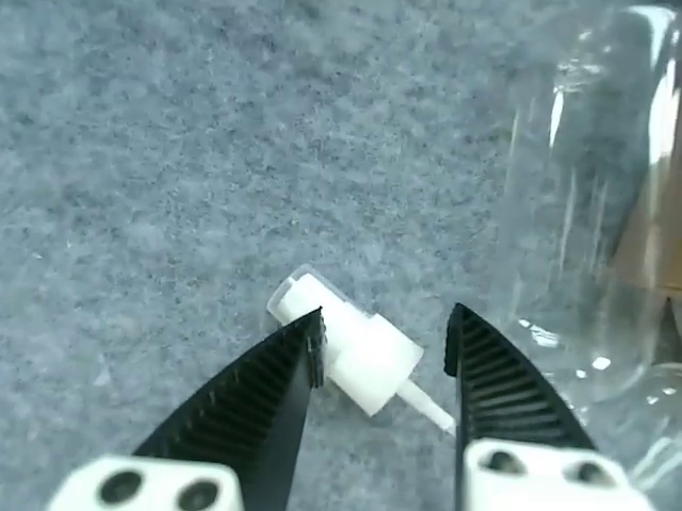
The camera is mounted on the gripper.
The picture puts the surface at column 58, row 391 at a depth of 14 cm.
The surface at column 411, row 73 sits 14 cm from the camera.
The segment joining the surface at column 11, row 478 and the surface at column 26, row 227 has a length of 7 cm.
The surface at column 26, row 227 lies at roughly 13 cm from the camera.
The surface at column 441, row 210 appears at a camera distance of 15 cm.
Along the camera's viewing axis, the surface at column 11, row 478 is 14 cm out.
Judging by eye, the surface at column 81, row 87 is 13 cm from the camera.
